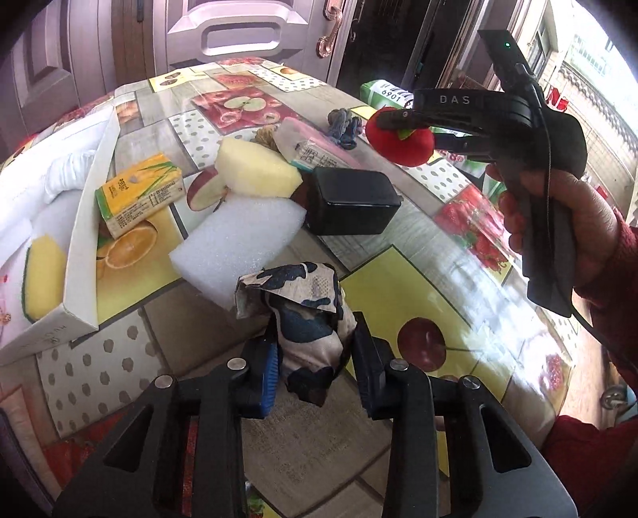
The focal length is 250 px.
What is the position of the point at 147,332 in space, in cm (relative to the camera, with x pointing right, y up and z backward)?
(-10.4, -4.5, -12.1)

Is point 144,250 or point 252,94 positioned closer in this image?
point 144,250

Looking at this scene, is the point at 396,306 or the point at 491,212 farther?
the point at 491,212

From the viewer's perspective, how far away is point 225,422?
0.050m

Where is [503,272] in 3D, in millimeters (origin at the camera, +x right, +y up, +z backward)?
(204, -13, -210)

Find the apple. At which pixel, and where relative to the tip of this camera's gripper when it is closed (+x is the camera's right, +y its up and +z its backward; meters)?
[399, 143], offset (0.076, 0.140, -0.064)

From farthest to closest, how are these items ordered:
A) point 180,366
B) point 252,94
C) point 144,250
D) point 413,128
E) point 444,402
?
point 252,94 → point 413,128 → point 144,250 → point 180,366 → point 444,402

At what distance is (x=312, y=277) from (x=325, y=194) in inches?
3.22

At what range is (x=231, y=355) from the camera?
0.127 m

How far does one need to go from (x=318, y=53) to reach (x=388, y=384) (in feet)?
3.714

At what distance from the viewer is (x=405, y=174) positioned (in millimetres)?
269

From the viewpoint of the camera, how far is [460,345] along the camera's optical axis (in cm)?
15.5

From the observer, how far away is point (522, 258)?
131 mm

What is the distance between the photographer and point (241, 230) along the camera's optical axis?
0.151 metres

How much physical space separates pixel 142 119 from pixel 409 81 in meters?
1.713

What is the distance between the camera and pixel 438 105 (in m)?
0.123

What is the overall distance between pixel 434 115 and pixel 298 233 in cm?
13.6

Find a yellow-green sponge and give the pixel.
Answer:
(44, 279)

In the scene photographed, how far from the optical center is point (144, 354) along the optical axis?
0.373 feet
